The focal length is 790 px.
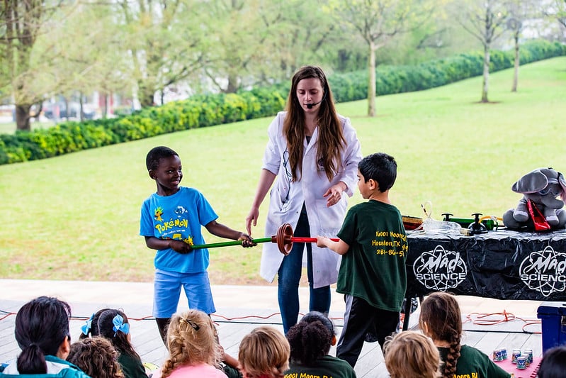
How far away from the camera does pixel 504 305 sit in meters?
5.54

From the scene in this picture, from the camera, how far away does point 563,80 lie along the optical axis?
17297 millimetres

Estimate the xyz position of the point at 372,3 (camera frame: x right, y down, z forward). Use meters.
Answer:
(1.98, -4.09, 17.31)

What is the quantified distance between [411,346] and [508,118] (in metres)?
14.3

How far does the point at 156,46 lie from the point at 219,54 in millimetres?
1680

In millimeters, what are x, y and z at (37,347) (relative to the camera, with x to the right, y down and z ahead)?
(-778, 504, 2492)

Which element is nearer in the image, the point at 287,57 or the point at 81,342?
the point at 81,342

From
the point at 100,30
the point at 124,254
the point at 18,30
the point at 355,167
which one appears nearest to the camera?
the point at 355,167

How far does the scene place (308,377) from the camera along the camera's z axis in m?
2.85

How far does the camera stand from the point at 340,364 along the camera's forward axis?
2908 millimetres

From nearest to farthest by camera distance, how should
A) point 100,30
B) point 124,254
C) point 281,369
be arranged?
point 281,369 → point 124,254 → point 100,30

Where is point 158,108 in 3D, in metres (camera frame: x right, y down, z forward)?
(-2.84, -1.82, 17.89)

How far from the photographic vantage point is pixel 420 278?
4145 millimetres

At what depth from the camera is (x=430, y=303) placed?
10.0 ft

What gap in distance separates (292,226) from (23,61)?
13.0 metres

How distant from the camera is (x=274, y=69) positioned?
2041 cm

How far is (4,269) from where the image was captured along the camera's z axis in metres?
8.91

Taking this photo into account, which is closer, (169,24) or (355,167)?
(355,167)

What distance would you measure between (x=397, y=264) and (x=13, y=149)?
43.3 ft

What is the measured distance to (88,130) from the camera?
16.7 metres

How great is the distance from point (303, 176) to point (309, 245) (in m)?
0.35

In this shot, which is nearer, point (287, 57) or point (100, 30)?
point (100, 30)

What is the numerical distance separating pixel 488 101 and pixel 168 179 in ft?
49.2
